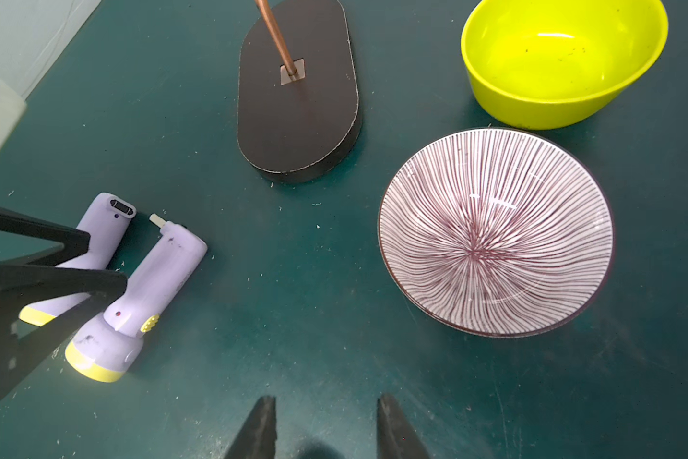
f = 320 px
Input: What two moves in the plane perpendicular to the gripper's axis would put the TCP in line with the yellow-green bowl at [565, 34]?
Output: 0.195 meters right, then 0.103 meters up
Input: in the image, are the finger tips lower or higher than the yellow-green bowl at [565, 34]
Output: lower
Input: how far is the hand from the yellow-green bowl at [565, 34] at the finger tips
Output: 0.323 meters
